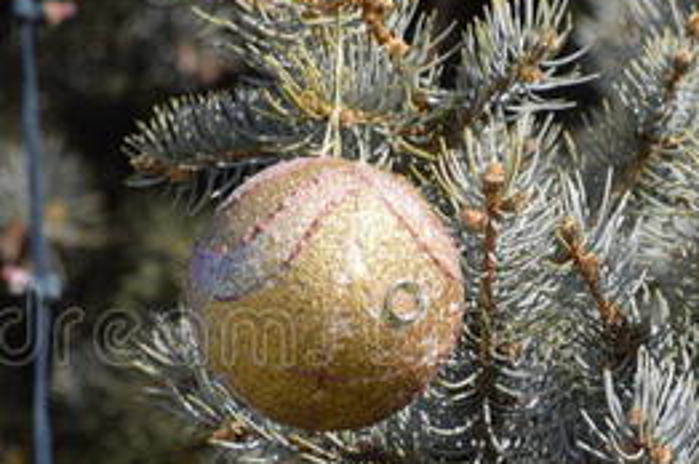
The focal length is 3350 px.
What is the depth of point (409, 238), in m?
0.920
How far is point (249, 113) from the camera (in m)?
1.038
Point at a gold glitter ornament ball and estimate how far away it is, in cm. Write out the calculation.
Pixel: (326, 292)
Edges: (217, 214), (436, 372)
Span in the image = √((436 - 217)² + (372 - 214)²) = 270 px
Physical span ≈ 7.4 cm
Distance from the camera = focal length · physical span / span in the image = 3350 · 7.4 / 270 = 91.8 cm
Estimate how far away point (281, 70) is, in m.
0.996
